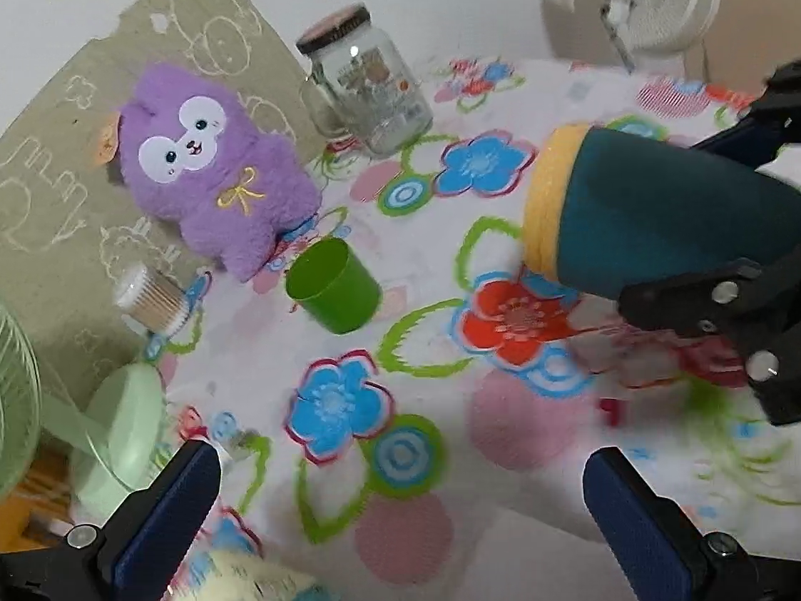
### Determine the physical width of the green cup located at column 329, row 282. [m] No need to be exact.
0.05 m.

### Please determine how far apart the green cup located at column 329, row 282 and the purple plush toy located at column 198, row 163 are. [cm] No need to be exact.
17 cm.

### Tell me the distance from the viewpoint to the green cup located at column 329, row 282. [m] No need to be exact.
0.30 m.

